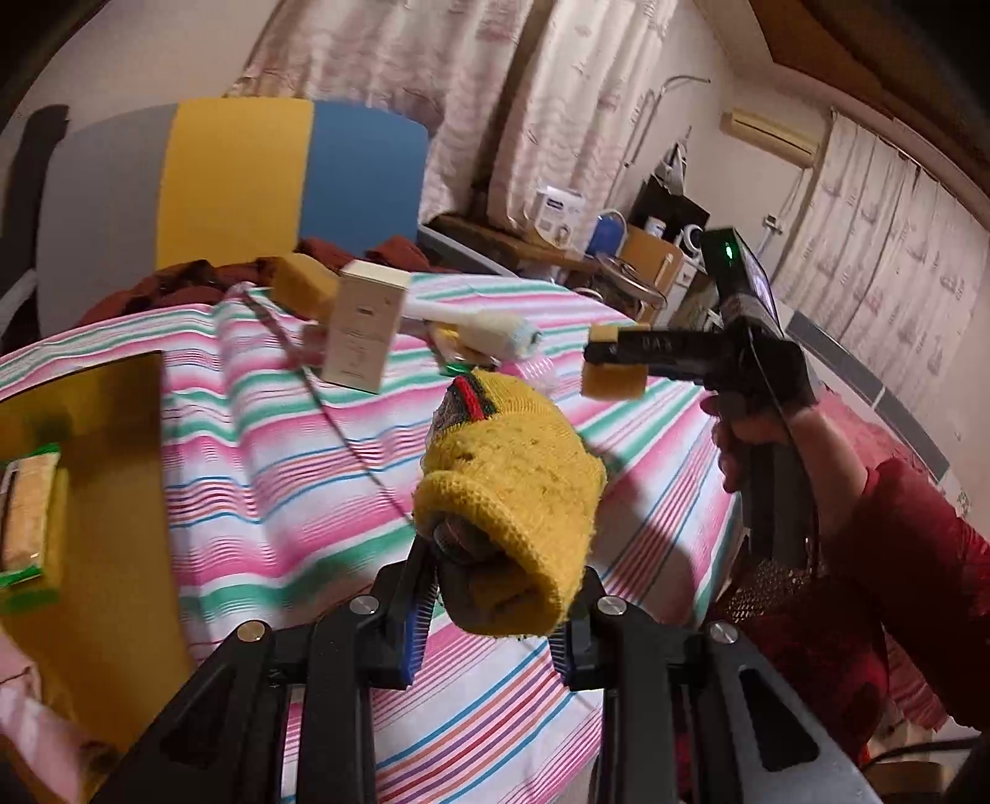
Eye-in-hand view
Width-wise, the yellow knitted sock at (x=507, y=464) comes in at 4.1 cm.
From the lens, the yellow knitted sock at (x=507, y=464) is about 8.4 cm away.
